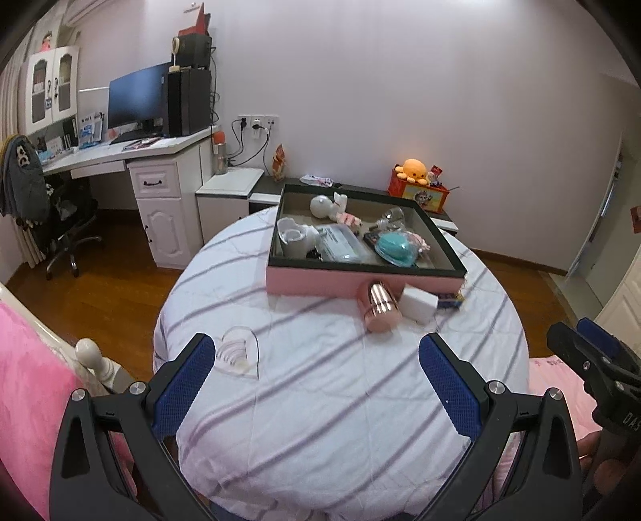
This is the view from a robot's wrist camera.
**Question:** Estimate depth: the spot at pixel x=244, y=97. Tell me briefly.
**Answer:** 116.9 cm.

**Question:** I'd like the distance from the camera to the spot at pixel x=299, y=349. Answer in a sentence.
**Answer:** Its depth is about 25.7 cm.

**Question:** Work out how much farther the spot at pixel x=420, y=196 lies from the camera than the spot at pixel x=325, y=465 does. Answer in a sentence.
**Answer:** The gap is 115.5 cm.

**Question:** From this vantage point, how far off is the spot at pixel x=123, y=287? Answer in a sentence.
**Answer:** The spot at pixel x=123, y=287 sits about 112.9 cm away.

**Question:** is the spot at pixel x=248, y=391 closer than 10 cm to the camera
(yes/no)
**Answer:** No

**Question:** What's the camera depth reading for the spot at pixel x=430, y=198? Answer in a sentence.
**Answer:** I'd estimate 131.8 cm.

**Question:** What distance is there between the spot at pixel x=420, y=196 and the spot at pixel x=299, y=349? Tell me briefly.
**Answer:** roughly 132.5 cm

